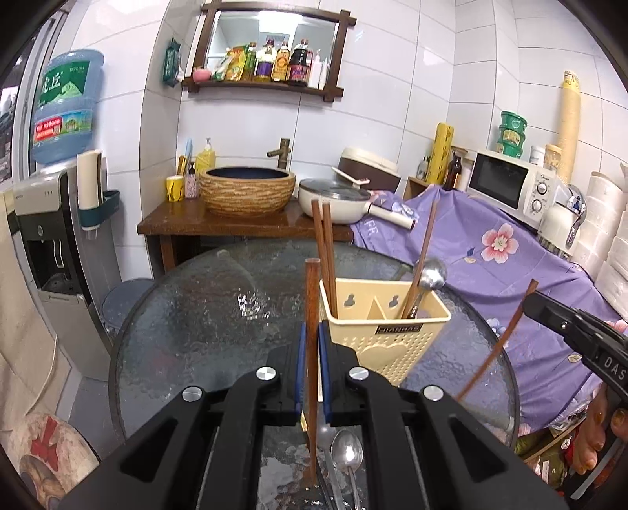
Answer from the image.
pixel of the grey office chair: Not in view.
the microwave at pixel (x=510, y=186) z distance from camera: 70.7 centimeters.
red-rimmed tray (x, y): No red-rimmed tray in view.
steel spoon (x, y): (x=432, y=273)
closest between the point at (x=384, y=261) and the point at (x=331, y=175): The point at (x=384, y=261).
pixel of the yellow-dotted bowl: Yellow-dotted bowl not found.
